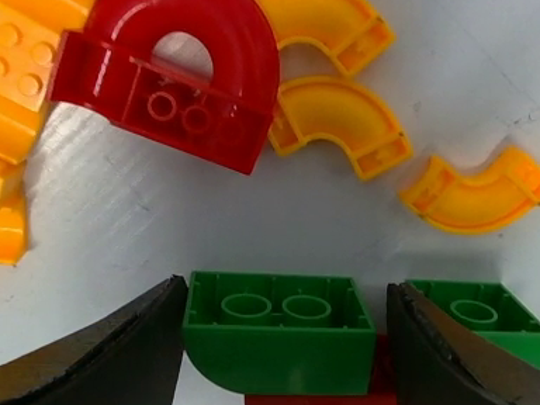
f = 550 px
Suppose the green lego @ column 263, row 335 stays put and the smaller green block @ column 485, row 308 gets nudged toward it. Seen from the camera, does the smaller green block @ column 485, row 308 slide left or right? left
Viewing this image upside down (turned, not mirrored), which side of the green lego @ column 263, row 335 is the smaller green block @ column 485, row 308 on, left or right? left
